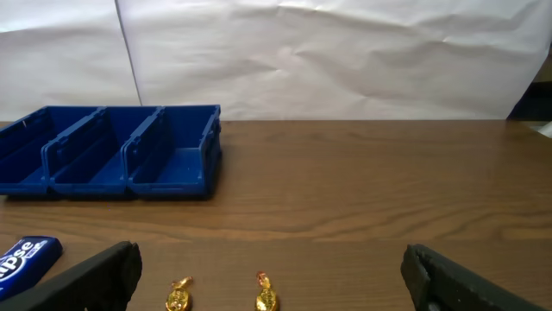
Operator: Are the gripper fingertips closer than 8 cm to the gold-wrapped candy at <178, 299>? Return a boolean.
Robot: False
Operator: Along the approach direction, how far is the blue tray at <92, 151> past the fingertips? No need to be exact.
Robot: About 31 cm
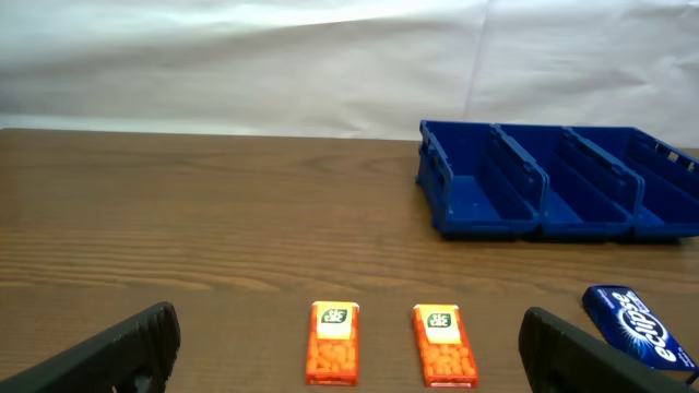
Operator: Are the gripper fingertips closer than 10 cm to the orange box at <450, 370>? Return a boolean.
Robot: False
